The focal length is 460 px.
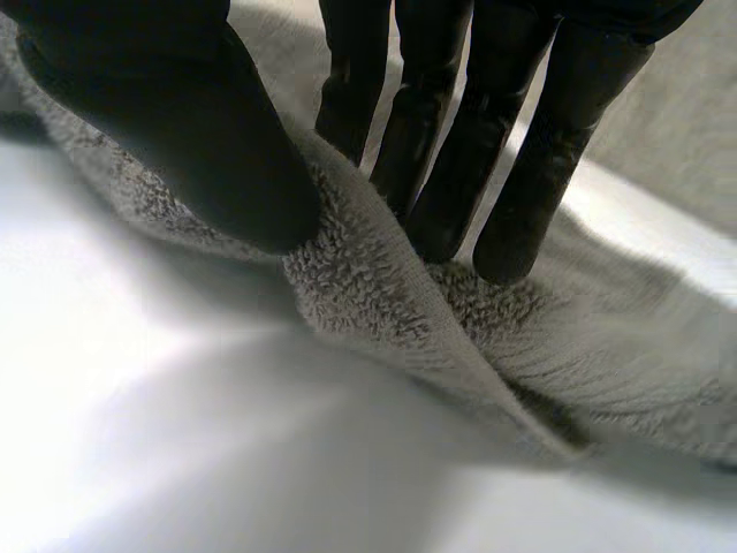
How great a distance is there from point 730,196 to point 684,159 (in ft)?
0.216

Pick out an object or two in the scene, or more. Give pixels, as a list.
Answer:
- towel (380, 289)

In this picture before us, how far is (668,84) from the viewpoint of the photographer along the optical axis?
0.546m

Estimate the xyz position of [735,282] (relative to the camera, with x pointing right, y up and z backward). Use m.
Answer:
(0.362, -0.010, -0.438)

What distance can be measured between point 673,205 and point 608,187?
92 millimetres

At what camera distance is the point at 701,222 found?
1.786 ft

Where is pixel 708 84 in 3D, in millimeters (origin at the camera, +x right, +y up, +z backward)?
(398, 217, -519)

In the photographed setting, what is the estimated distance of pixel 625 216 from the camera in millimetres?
488

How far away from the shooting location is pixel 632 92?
572 mm

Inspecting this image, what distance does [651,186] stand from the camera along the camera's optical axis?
57.8 centimetres

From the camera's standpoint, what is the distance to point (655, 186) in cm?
57.4

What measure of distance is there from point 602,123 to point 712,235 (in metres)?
0.196

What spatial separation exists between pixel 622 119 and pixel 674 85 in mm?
64

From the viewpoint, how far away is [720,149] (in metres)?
0.524

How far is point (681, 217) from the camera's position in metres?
0.542
